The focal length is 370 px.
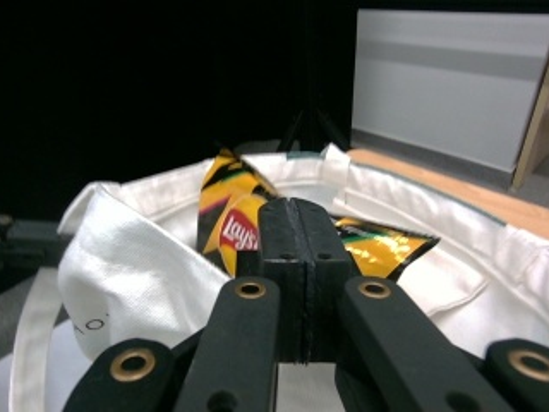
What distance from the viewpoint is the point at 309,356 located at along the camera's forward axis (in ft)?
0.265

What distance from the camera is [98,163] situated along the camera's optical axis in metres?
1.240

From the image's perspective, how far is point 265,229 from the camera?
3.73 inches

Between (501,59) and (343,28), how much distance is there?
1.722 ft

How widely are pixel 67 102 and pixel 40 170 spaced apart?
0.769ft

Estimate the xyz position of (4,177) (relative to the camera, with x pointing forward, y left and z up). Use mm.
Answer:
(1072, 810, 85)

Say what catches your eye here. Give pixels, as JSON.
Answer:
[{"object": "chip bag", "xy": [232, 229]}]

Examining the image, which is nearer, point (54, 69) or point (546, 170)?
point (54, 69)

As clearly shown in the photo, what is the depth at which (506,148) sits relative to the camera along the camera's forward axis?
1381mm

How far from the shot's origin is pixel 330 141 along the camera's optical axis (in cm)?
160.1

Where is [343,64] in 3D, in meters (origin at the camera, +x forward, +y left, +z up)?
(1.407, -0.259, 0.531)

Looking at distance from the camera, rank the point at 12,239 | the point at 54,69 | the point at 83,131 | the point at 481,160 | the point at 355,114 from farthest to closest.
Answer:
the point at 355,114, the point at 481,160, the point at 83,131, the point at 54,69, the point at 12,239

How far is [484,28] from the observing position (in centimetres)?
123.4

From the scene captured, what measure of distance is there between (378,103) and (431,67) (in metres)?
0.273

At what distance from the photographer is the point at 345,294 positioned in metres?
0.072

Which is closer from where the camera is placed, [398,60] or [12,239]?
[12,239]

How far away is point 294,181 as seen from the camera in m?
0.333

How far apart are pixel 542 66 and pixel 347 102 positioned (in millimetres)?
623
